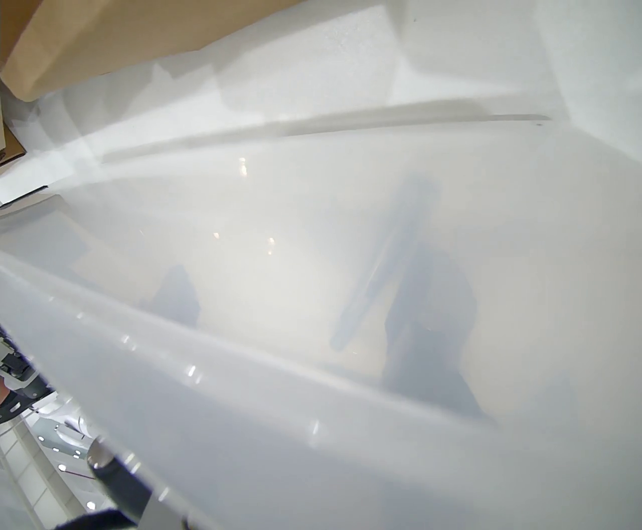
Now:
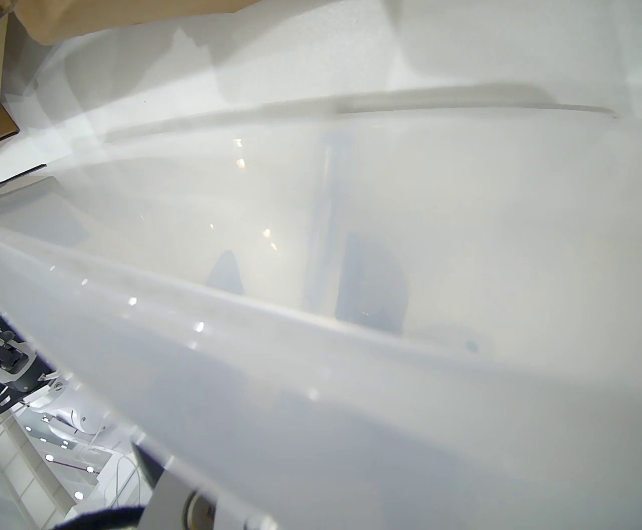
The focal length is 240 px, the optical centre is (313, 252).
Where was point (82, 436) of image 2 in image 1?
[88, 442]
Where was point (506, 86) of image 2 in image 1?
[443, 102]
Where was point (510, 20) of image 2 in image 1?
[438, 41]
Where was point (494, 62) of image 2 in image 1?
[429, 81]
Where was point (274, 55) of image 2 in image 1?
[239, 84]
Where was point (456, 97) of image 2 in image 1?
[400, 114]
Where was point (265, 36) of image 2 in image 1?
[229, 68]
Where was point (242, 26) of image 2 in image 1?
[209, 60]
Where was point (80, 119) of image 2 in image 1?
[79, 142]
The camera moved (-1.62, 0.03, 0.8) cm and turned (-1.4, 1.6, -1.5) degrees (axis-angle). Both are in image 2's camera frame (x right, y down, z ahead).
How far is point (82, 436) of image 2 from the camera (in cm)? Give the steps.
In image 1: (88, 442)
Lens distortion: too large to triangulate
Depth ≈ 33.5 cm
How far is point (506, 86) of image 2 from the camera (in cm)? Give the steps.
In image 1: (443, 102)
Lens distortion: too large to triangulate
Depth ≈ 6.4 cm
